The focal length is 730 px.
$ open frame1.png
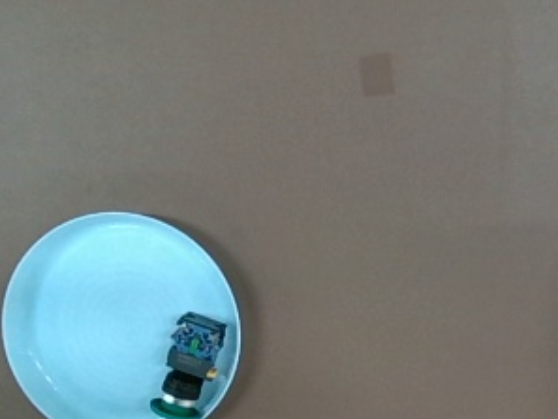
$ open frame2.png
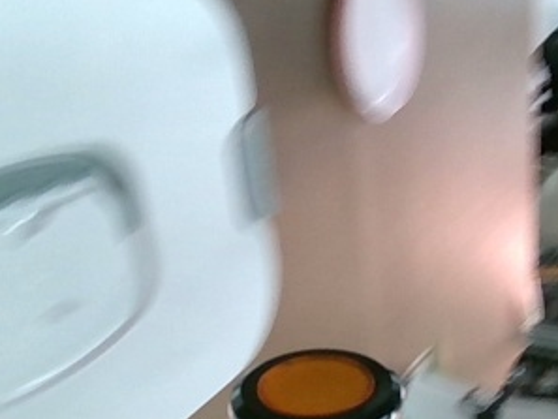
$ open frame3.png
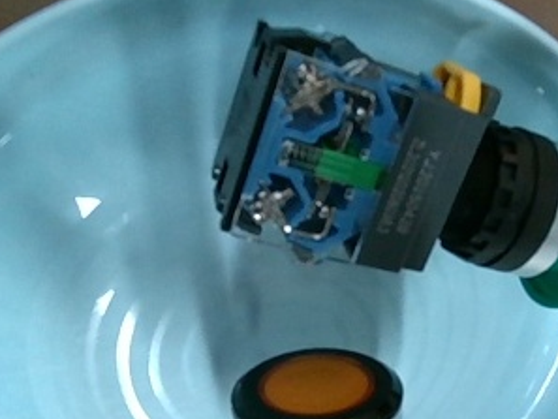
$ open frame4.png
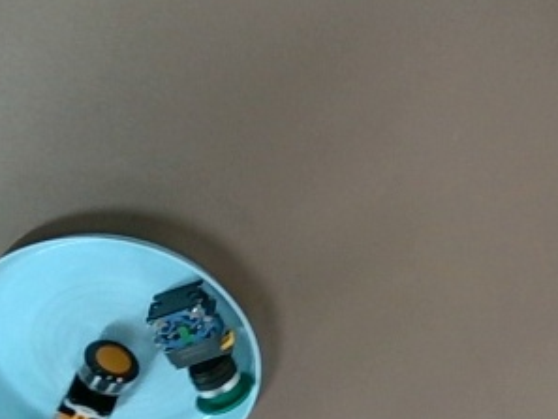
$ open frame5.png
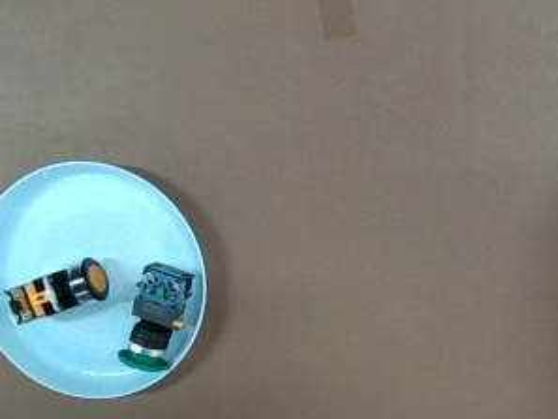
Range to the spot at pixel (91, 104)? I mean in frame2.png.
Roughly 35.1 cm.
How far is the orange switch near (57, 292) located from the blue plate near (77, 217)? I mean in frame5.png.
Roughly 6.4 cm.
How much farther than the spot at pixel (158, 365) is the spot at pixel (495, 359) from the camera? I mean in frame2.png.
Roughly 105.0 cm.
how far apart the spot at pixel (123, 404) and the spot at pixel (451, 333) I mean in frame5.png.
Roughly 27.2 cm.
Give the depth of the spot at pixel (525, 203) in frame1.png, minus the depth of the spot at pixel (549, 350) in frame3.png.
34.6 cm.
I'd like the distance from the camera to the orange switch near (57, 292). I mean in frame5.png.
Roughly 55.7 cm.
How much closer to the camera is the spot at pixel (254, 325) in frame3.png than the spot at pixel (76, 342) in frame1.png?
42.1 cm.
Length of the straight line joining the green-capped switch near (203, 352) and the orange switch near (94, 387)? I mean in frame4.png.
Roughly 6.9 cm.
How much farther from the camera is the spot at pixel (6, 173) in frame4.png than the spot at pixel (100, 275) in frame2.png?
6.1 cm.
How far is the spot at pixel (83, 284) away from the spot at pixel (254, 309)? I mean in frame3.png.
Roughly 3.7 cm.
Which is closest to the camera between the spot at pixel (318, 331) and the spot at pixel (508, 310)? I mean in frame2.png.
The spot at pixel (318, 331).
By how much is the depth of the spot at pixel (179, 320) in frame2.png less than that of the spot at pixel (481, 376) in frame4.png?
6.5 cm.
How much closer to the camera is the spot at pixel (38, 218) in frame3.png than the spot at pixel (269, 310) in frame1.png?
42.0 cm.
